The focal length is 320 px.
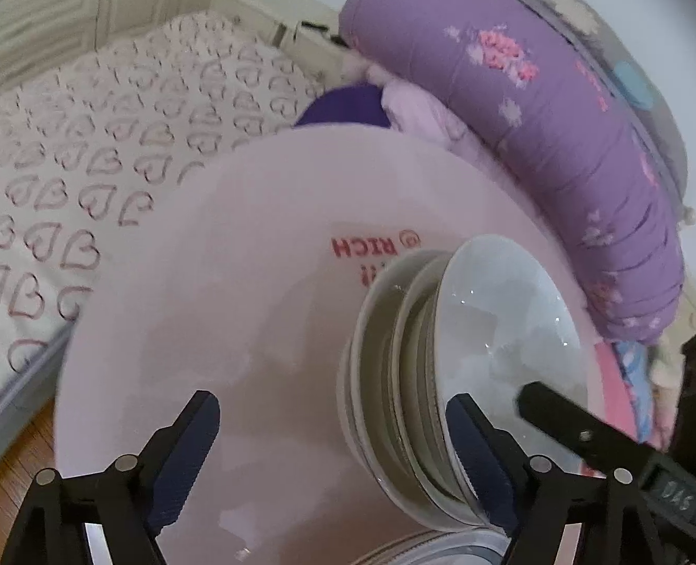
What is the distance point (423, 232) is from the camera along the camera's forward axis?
26.4cm

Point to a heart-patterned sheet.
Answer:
(49,196)

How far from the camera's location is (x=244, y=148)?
20.9 cm

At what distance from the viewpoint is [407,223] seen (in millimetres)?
258

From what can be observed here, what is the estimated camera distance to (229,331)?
6.14 inches

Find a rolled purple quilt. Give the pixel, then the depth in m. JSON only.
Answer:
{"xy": [565, 118], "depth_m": 0.425}

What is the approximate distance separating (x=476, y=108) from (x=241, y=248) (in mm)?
517

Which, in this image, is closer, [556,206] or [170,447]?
[170,447]

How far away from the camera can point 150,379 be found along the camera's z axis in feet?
0.416

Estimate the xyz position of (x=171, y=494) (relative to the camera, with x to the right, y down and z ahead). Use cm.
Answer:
(-4.3, 5.1, 6.1)

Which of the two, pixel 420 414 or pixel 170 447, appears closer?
pixel 170 447

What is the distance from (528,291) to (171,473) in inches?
6.16

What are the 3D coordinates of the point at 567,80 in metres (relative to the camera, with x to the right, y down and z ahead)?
(0.389, -0.371, 0.414)

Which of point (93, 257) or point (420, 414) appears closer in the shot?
point (420, 414)

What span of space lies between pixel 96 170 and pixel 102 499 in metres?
0.747

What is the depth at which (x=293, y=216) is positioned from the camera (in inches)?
8.04

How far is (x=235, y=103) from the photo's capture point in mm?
778

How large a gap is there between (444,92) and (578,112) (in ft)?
0.813

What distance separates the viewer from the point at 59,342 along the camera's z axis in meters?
0.433
